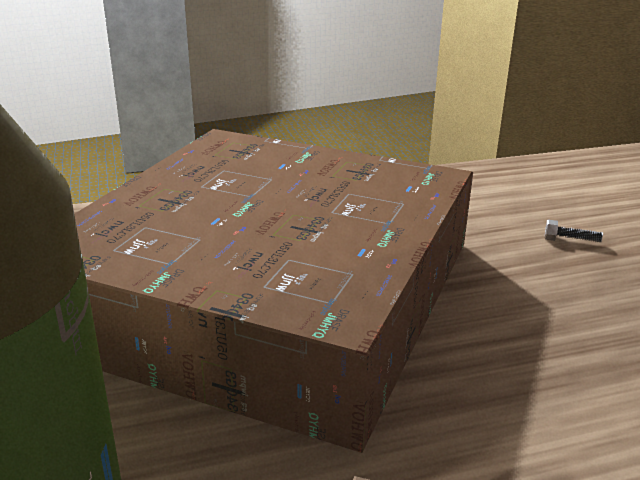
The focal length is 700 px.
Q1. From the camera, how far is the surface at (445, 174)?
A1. 0.340 m

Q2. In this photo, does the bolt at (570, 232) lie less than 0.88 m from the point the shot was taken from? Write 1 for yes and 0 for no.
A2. 1

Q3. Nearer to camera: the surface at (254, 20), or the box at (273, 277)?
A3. the box at (273, 277)

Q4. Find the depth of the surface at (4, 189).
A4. 0.127 m

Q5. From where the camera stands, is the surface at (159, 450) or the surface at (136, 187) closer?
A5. the surface at (159, 450)

